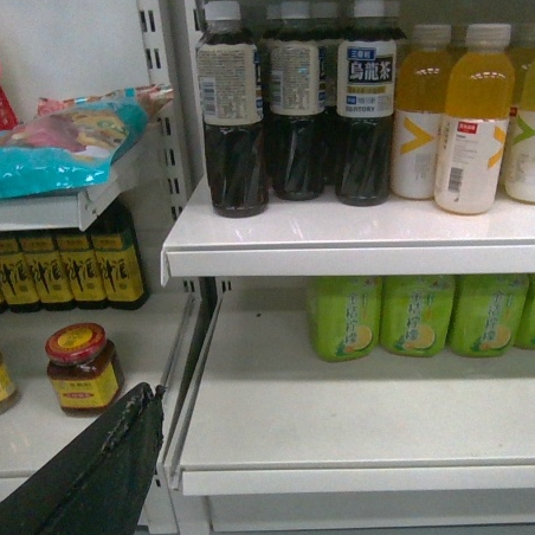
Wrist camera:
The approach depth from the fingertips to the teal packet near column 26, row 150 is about 14.1 in.
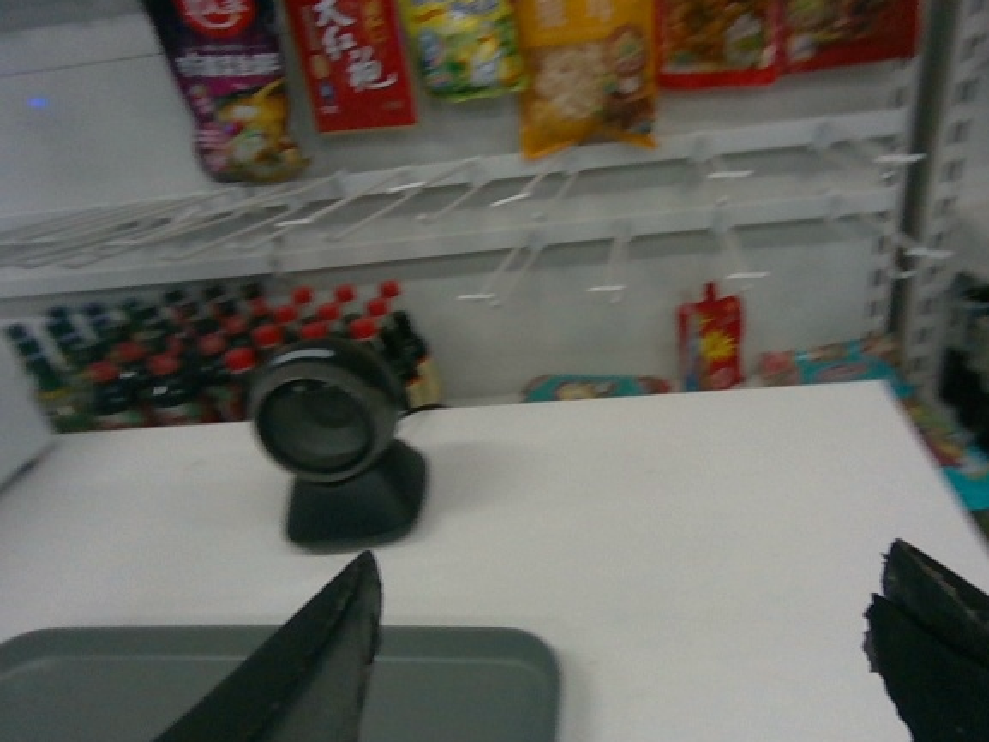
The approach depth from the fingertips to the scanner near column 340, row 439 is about 11.8 in.
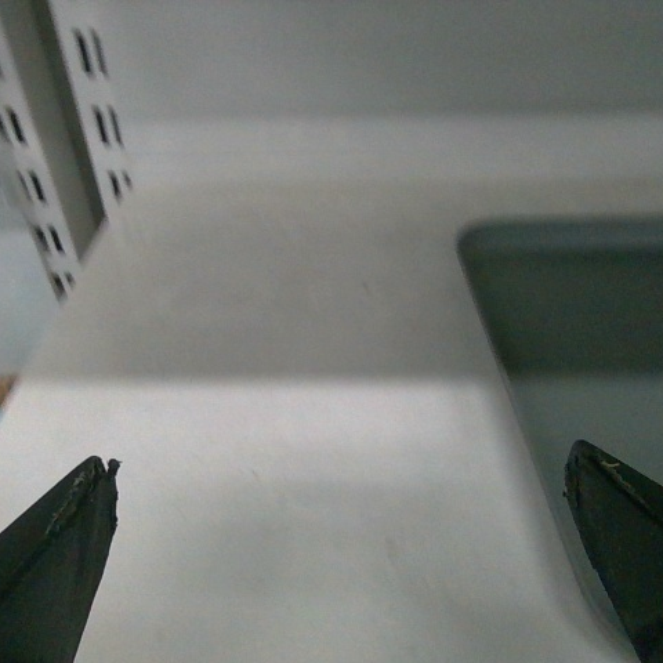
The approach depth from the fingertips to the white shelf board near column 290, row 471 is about 3.8 in.
